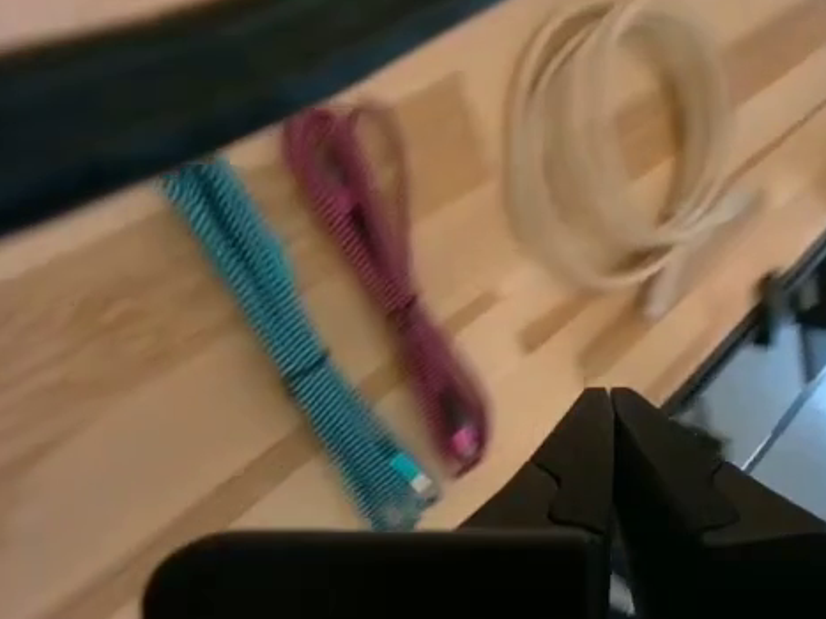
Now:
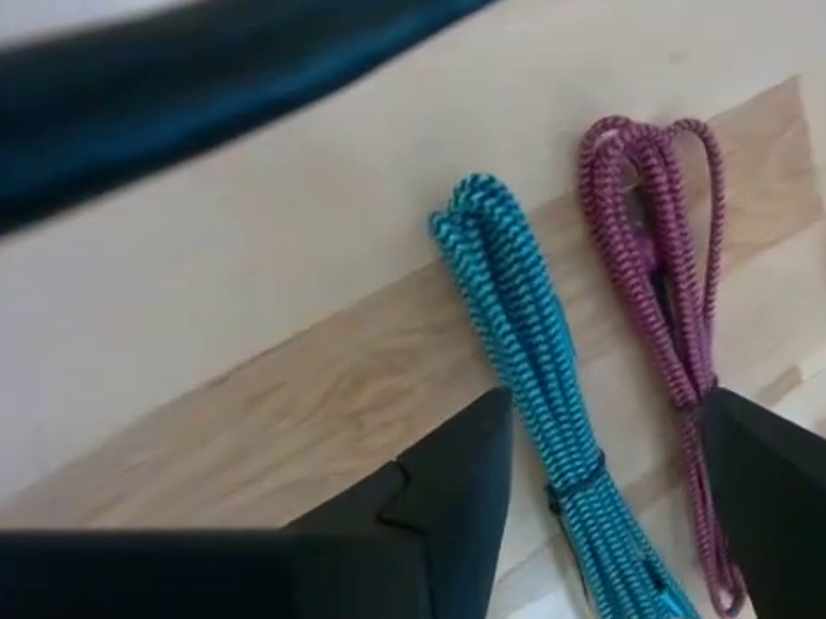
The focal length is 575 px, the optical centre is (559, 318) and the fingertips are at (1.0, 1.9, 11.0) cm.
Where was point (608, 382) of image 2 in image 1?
[330, 299]
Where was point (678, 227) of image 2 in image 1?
[365, 179]
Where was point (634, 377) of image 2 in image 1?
[352, 294]
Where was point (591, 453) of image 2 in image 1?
[314, 347]
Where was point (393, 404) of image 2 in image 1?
[143, 318]
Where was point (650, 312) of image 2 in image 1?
[349, 240]
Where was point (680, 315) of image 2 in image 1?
[379, 244]
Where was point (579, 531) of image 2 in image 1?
[308, 409]
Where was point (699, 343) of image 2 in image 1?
[398, 263]
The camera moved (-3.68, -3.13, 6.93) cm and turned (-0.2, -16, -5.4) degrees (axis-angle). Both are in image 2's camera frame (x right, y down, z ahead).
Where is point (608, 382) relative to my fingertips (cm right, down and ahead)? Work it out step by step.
Same point in image 1: (330, 299)
Lens distortion: small
Corrected for the turn = (330, 299) rotated by (0.2, 16, 5.4) degrees = (504, 286)
Shift in x = 504 − 608 = -104 px
Pixels from centre = 504 − 559 = -55 px
Depth = (focal length × move right − pixels from centre × move ahead) ÷ shift = (575 × (-3.68) − (-55) × 6.93) ÷ (-104) = (-2116 − (-381.15)) ÷ (-104) = -1734.85 ÷ (-104) = 16.7 cm
Right of the camera = (x − centre x) × depth ÷ focal length = (608 − 559) × 16.7 ÷ 575 = 1.4 cm
Down from the camera = (y − centre y) × depth ÷ focal length = (382 − 318) × 16.7 ÷ 575 = 1.9 cm
From the fingertips = (right, down, depth) − fingertips = (1.4, 1.9, 16.7) − (1.0, 1.9, 11.0) = (0.4, 0.0, 5.7) cm
Would the fingertips close on that exact spot? no
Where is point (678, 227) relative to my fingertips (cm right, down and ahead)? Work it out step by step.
Same point in image 1: (365, 179)
Lens distortion: small
Corrected for the turn = (365, 179) rotated by (0.2, 16, 5.4) degrees = (545, 174)
Shift in x = 545 − 678 = -133 px
Pixels from centre = 545 − 559 = -14 px
Depth = (focal length × move right − pixels from centre × move ahead) ÷ shift = (575 × (-3.68) − (-14) × 6.93) ÷ (-133) = (-2116 − (-97.02)) ÷ (-133) = -2018.98 ÷ (-133) = 15.2 cm
Right of the camera = (x − centre x) × depth ÷ focal length = (678 − 559) × 15.2 ÷ 575 = 3.1 cm
Down from the camera = (y − centre y) × depth ÷ focal length = (227 − 318) × 15.2 ÷ 575 = -2.4 cm
From the fingertips = (right, down, depth) − fingertips = (3.1, -2.4, 15.2) − (1.0, 1.9, 11.0) = (2.1, -4.3, 4.2) cm
Would the fingertips close on that exact spot? no
